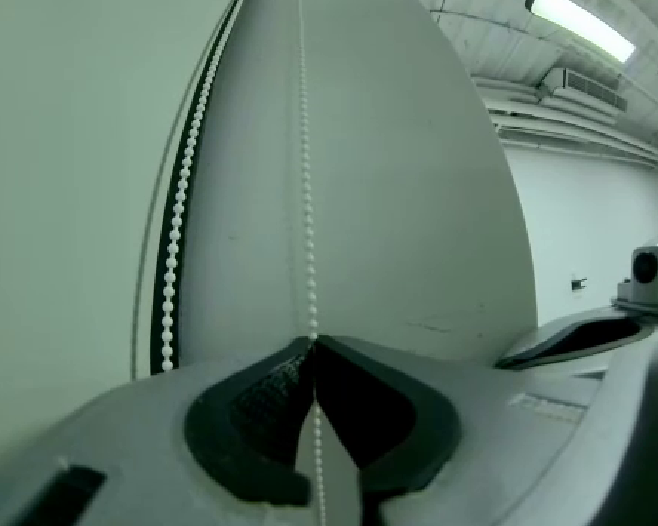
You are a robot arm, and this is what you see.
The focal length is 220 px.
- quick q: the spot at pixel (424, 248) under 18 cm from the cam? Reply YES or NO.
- YES.
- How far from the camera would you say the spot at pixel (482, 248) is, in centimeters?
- 12.5 cm.
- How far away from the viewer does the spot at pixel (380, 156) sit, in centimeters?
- 12.3 cm.
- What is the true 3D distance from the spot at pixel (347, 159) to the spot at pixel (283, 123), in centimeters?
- 4.9 cm.
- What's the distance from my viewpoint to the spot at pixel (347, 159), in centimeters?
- 12.9 cm.
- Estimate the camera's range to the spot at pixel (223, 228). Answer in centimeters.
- 12.0 cm.
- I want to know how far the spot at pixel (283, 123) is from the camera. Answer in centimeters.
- 12.7 cm.
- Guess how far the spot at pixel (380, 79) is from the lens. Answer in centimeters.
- 13.4 cm.
